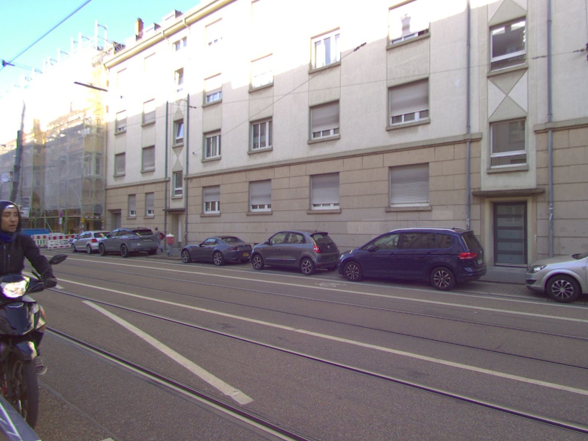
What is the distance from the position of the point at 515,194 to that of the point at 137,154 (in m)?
25.0

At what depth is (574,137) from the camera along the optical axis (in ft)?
37.7

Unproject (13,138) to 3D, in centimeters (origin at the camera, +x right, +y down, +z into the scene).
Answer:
(-2970, -849, 4180)

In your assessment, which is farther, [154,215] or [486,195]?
[154,215]

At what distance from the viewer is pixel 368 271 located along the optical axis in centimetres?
1158

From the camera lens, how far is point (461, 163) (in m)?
13.7

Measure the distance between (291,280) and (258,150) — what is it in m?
10.5

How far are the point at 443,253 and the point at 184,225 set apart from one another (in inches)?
711

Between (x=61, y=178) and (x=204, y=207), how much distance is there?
668 inches

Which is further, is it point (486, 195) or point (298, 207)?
point (298, 207)

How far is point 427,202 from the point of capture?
48.0 ft

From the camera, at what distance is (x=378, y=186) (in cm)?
1580

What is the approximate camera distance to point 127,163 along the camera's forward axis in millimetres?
29613

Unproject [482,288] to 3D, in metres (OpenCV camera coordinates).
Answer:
(5.15, 1.80, 10.31)

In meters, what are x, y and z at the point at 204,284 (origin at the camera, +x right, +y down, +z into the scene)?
(-2.42, 1.71, 10.60)

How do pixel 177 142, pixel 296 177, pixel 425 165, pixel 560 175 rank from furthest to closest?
pixel 177 142 → pixel 296 177 → pixel 425 165 → pixel 560 175

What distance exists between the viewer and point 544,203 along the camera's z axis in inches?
472

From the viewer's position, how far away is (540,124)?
12.0 m

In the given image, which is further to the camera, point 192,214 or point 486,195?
point 192,214

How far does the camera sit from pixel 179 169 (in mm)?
25237

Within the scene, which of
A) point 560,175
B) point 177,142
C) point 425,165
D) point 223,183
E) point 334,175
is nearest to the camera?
point 560,175

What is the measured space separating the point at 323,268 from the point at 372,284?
2.46 meters

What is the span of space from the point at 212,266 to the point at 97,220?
18.7m
